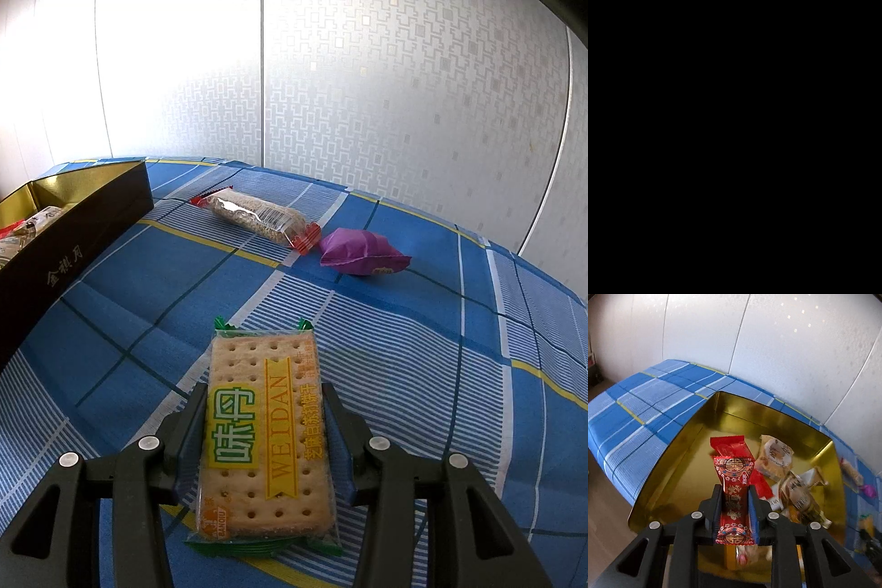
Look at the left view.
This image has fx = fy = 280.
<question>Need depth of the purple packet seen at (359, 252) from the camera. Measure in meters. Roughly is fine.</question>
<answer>Somewhere near 0.16 m.</answer>
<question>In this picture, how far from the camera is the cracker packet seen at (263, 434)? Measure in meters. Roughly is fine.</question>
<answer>Close to 0.09 m.</answer>
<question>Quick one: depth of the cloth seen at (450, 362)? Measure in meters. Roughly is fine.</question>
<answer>Looks like 0.14 m.</answer>
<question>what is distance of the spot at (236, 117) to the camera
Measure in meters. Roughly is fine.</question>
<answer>Somewhere near 0.34 m.</answer>
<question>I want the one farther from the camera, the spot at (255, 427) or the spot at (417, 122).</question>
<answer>Looks like the spot at (417, 122).</answer>
